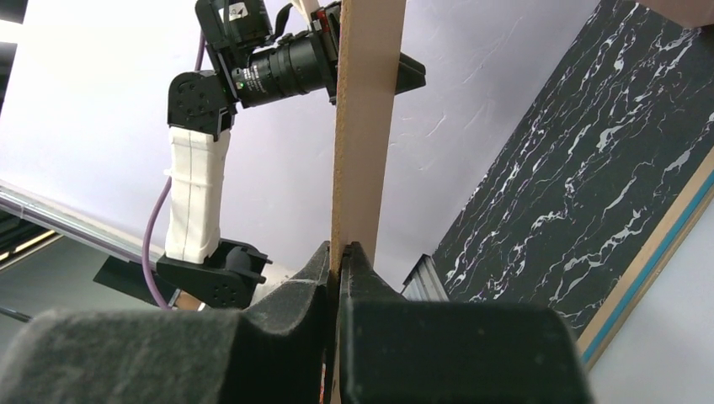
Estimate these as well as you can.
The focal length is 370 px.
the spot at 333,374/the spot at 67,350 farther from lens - the spot at 333,374
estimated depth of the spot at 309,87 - 0.400 meters
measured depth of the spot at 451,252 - 0.765 meters
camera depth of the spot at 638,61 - 0.520 meters
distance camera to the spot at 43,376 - 0.029 meters
